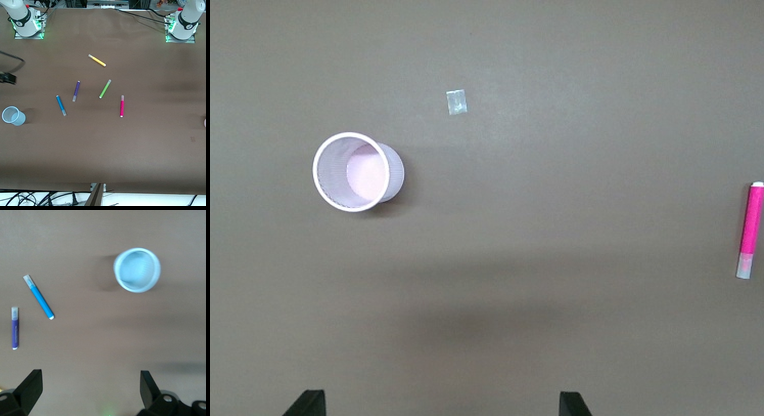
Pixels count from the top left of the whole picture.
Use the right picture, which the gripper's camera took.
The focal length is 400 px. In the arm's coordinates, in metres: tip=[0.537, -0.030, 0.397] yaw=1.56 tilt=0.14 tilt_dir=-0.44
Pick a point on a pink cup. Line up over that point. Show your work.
Pink cup: pixel (355, 172)
Going straight down, the gripper lands at: (477, 233)
Error right in the picture ≈ -0.165 m
Error up in the picture ≈ 0.086 m
Picture right, in the arm's axes = (cos(yaw), sin(yaw)) = (cos(1.56), sin(1.56)) = (0.011, 1.000)
Picture up, in the arm's axes = (-sin(yaw), cos(yaw)) = (-1.000, 0.011)
Move = error right × picture right + error up × picture up = -0.165 × (0.011, 1.000) + 0.086 × (-1.000, 0.011) = (-0.088, -0.164) m
New position = tip + move = (0.537, -0.030) + (-0.088, -0.164) = (0.449, -0.194) m
Length of the move = √((-0.088)² + (-0.164)²) = 0.186 m
Lined up already (within 0.02 m)? 0.186 ≥ 0.02, so no
